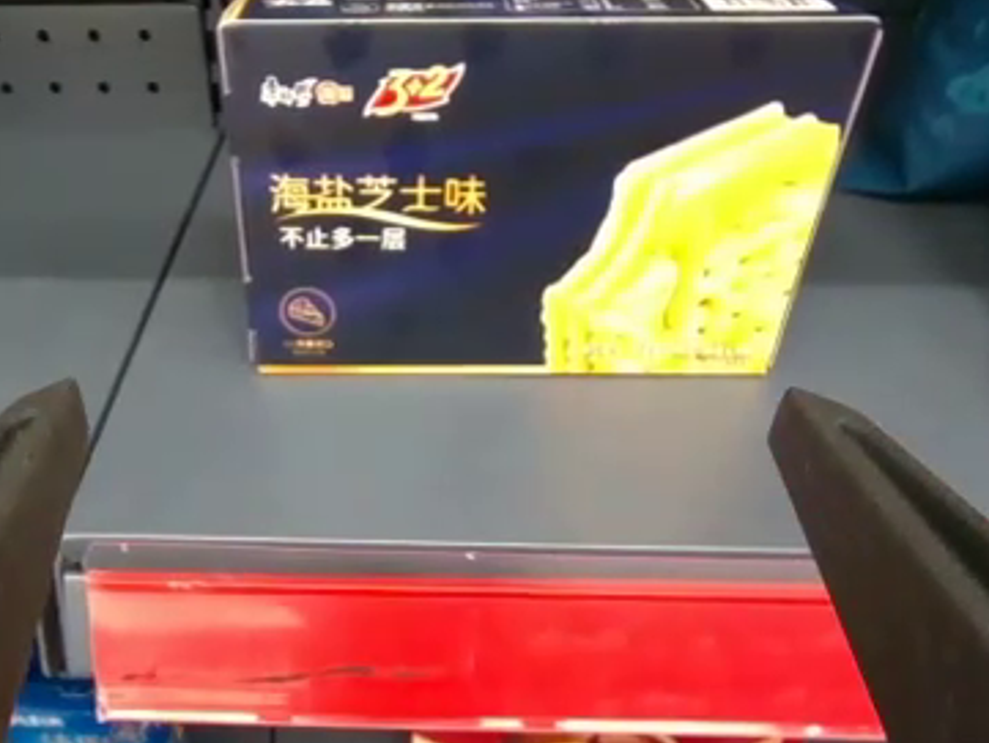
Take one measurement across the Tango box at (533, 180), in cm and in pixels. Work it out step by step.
Physical span ≈ 16.9 cm
Opposite edges: (236, 180), (831, 180)
Span in the image = 831 - 236 = 595 px
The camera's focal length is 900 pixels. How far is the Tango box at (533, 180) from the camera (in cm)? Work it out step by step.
Depth = focal length × physical span / span in the image = 900 × 16.9 / 595 = 25.6 cm
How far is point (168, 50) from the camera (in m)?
0.439
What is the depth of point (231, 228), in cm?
37.6
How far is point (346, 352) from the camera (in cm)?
29.6
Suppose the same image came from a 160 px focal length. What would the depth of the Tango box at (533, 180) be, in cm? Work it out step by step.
Depth = focal length × physical span / span in the image = 160 × 16.9 / 595 = 4.5 cm
